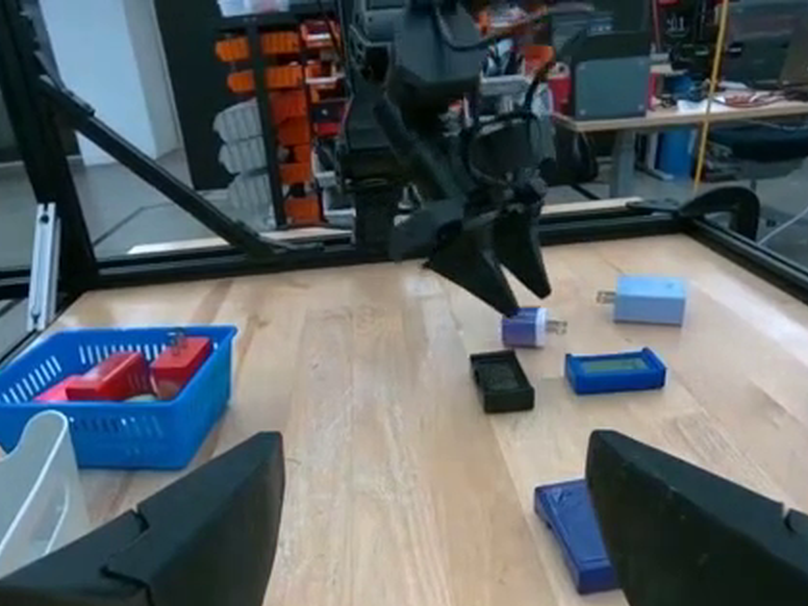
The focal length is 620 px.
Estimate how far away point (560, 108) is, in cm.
220.4
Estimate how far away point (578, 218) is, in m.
0.767
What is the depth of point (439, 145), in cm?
47.7
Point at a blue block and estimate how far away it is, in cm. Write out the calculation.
Location: (560, 499)
Edges: (556, 483), (591, 593)
Size in pixels = sqrt((591 - 556)^2 + (593 - 483)^2) = 115 px
Physical size ≈ 5.8 cm
Distance = focal length * physical size / size in pixels = 620 * 5.8 / 115 = 31.3 cm
